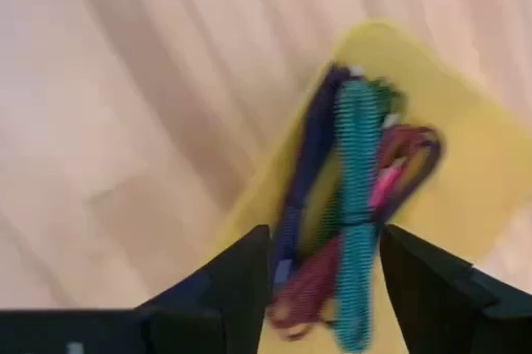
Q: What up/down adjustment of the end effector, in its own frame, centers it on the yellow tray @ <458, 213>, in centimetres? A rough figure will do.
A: Down: 5cm
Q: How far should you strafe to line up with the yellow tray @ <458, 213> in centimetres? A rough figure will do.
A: Right: 11cm
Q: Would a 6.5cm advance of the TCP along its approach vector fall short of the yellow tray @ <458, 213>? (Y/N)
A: Y
